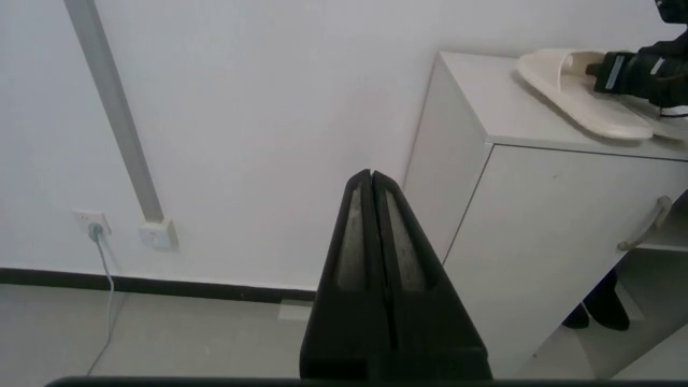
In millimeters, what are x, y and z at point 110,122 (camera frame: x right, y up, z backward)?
(-261, 84, -390)

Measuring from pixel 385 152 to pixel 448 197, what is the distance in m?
0.159

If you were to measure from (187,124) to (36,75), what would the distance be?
161 mm

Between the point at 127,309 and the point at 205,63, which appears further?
the point at 127,309

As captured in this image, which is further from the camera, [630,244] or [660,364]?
[660,364]

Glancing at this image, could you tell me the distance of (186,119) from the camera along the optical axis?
40.4cm

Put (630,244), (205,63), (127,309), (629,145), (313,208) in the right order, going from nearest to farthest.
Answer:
(629,145)
(630,244)
(205,63)
(313,208)
(127,309)

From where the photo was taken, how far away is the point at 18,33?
0.350 m

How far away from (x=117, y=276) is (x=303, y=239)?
0.342 metres

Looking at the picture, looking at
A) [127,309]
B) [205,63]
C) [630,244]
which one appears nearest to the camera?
[630,244]

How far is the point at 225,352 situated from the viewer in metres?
0.564

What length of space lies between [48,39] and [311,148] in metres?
0.287

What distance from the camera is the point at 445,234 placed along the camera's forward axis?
0.933 ft

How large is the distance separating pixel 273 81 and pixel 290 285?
0.358 m

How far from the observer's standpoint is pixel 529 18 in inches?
12.98

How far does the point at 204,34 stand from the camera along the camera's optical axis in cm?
34.5

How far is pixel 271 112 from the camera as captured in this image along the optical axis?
0.396 meters

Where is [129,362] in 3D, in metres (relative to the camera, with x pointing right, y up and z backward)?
(-0.333, -0.259, -0.542)

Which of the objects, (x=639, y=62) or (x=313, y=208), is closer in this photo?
(x=639, y=62)

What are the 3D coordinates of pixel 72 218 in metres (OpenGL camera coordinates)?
(-0.401, -0.033, -0.515)

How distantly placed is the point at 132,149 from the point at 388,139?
306mm

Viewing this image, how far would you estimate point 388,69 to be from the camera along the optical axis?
14.27 inches

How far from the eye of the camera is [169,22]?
33.8 cm
